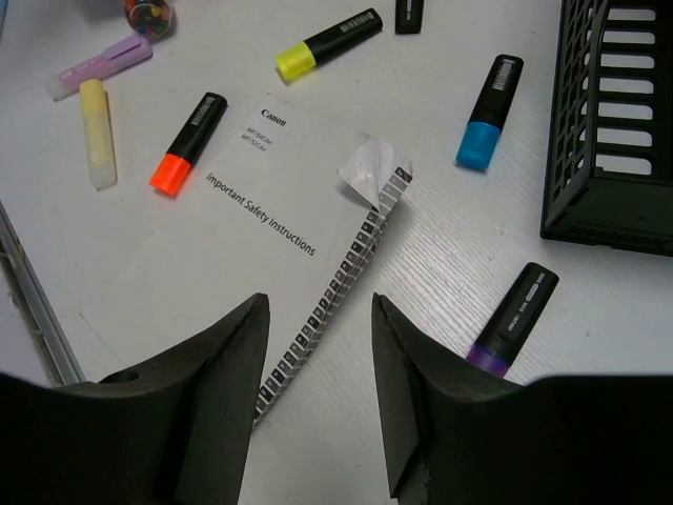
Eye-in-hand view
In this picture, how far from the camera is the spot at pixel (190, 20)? 0.437 meters
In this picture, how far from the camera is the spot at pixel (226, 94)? 0.399 meters
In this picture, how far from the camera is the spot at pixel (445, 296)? 0.308 meters
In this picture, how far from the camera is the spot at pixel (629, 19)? 0.345 meters
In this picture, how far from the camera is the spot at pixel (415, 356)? 0.090 meters
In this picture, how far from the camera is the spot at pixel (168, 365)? 0.083 meters
